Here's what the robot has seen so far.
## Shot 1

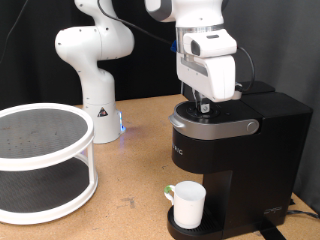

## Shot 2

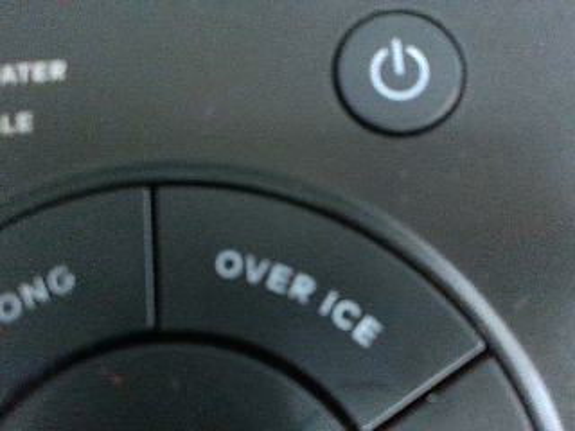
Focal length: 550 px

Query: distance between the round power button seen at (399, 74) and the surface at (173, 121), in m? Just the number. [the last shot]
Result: 0.022
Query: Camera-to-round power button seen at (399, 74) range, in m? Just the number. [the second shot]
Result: 0.053
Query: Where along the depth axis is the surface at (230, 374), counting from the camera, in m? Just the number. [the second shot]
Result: 0.048
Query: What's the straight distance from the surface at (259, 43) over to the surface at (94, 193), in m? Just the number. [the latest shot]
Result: 0.021
